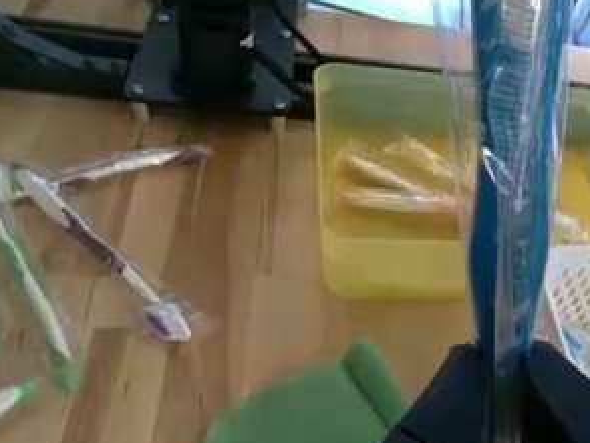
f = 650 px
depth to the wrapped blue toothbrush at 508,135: 0.08 metres
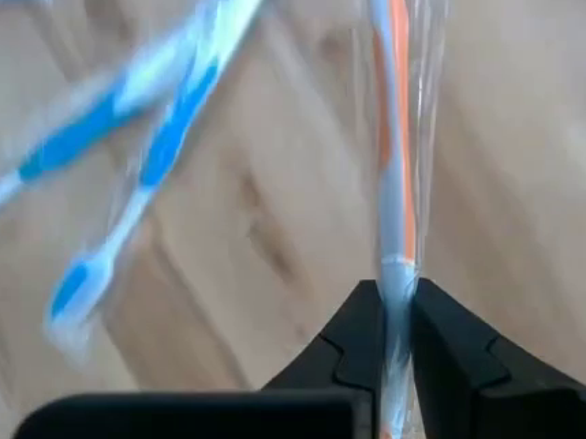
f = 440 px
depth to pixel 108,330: 0.20 metres
